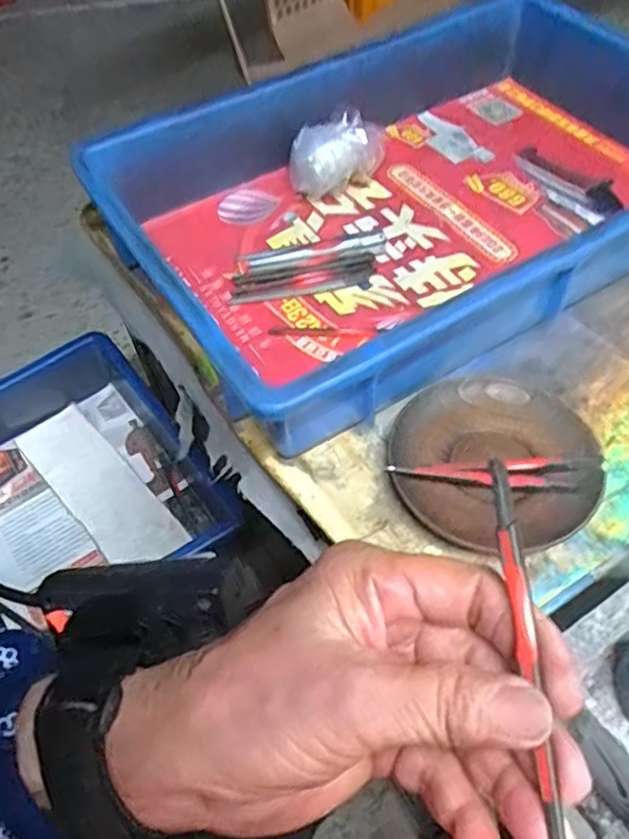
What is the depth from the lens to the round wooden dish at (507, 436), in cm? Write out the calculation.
Opposite edges: (385, 458), (602, 458)
Actual size parallel to the image plane ≈ 12.3 cm
Size in pixels = 602 − 385 = 217 px
Focal length ≈ 670 px
Depth = focal length × actual size ÷ size in pixels = 670 × 12.3 ÷ 217 = 38.0 cm
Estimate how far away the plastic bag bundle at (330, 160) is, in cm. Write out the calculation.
Opposite edges: (288, 173), (384, 136)
Actual size parallel to the image plane ≈ 8.1 cm
Size in pixels = √((384 − 288)² + (173 − 136)²) = 103 px
Depth = focal length × actual size ÷ size in pixels = 670 × 8.1 ÷ 103 = 52.7 cm
